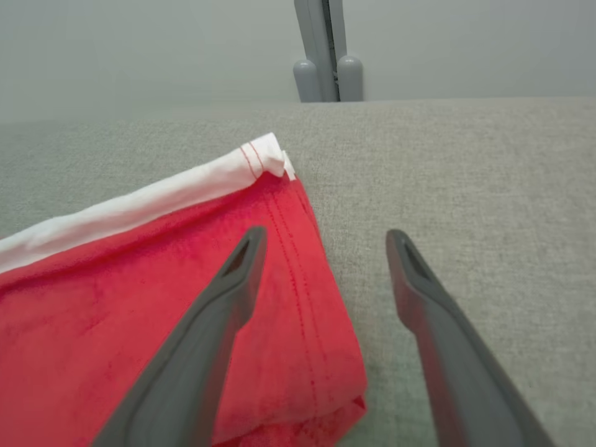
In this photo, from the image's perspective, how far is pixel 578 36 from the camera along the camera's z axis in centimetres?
34.3

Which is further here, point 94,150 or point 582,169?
point 94,150

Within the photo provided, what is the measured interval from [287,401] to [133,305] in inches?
3.45

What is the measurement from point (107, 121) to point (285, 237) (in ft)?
0.759

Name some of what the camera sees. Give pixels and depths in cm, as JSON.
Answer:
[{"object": "stitched hem", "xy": [297, 257], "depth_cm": 14.1}, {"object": "red cloth", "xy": [89, 322], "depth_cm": 15.0}]

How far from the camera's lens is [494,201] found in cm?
14.5

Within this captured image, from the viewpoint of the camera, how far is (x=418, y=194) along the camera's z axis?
6.18 inches

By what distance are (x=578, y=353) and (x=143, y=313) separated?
181 millimetres

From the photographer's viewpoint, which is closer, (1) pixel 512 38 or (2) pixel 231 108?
(2) pixel 231 108

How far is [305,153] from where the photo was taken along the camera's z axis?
0.639ft

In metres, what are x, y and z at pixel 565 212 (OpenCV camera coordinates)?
(0.130, -0.006, 0.134)

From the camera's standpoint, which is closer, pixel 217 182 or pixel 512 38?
pixel 217 182

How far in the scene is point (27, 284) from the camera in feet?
0.529

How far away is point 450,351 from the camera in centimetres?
6.3

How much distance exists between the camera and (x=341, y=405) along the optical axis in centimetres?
10.8

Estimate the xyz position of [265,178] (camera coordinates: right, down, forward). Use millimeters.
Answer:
(-17, -24, 165)

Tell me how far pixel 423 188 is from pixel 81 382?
0.591 ft

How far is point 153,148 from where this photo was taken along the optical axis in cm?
23.3
